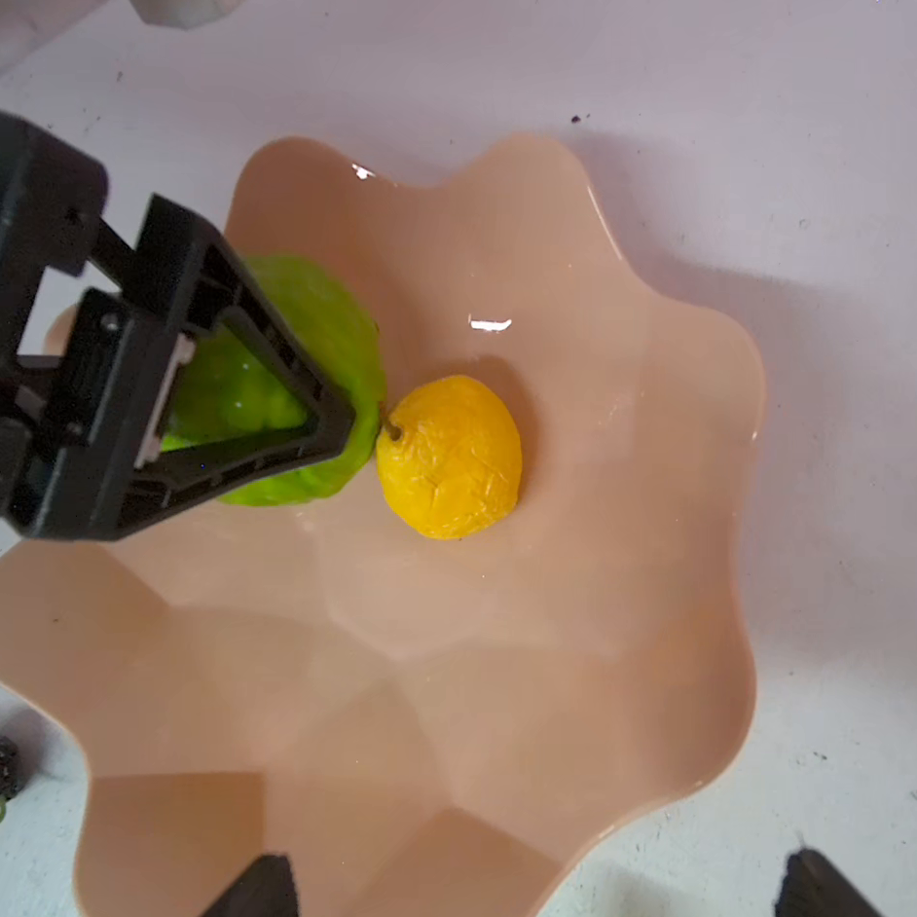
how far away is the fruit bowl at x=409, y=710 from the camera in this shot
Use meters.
about 0.23 meters
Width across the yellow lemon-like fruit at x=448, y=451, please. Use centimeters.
about 5 centimeters
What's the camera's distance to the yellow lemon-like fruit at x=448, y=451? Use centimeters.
about 22 centimeters
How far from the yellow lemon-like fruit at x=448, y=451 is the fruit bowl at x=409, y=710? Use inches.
about 3 inches
